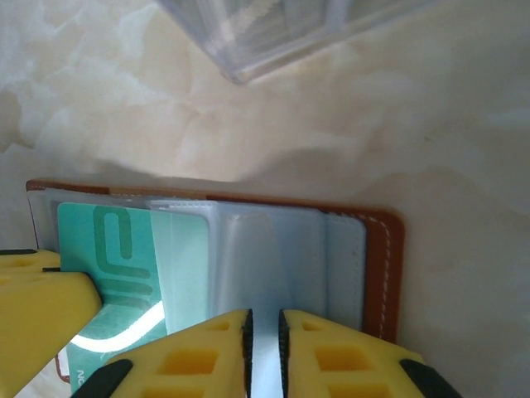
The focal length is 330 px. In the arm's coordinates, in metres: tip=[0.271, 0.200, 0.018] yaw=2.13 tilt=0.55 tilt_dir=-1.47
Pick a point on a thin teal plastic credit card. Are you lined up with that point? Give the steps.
Thin teal plastic credit card: pixel (105, 240)
Spot straight below the gripper: (275, 316)
Error right in the image ≈ -0.059 m
Error up in the image ≈ 0.018 m
Image right, in the arm's axes = (cos(yaw), sin(yaw)) = (cos(2.13), sin(2.13)) = (-0.531, 0.848)
Image up, in the arm's axes = (-sin(yaw), cos(yaw)) = (-0.848, -0.531)
Move = error right * image right + error up * image up = -0.059 * (-0.531, 0.848) + 0.018 * (-0.848, -0.531) = (0.016, -0.060) m
Target = tip + move = (0.271, 0.200) + (0.016, -0.060) = (0.287, 0.140) m
Length of the move = sqrt(0.016^2 + (-0.060)^2) = 0.062 m
Lined up (within 0.02 m)? 0.062 >= 0.02, so no
